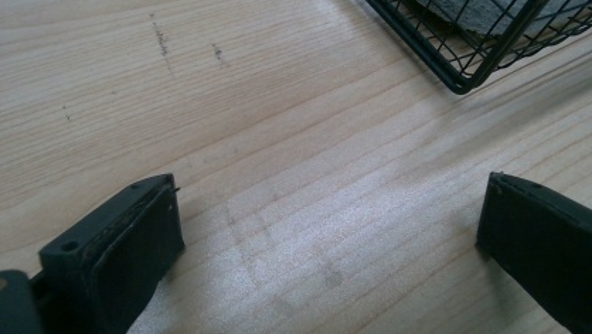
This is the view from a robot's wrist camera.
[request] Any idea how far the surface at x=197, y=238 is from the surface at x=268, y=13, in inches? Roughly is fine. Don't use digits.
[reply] Four inches.
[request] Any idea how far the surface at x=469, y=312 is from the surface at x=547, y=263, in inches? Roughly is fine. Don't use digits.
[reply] One inch.
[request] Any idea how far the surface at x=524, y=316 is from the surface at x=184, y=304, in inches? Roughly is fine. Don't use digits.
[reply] Four inches.
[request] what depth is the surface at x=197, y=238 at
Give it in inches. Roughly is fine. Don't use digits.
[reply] Four inches.
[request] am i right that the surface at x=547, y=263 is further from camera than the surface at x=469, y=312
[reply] No.
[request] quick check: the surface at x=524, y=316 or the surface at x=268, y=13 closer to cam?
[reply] The surface at x=524, y=316.
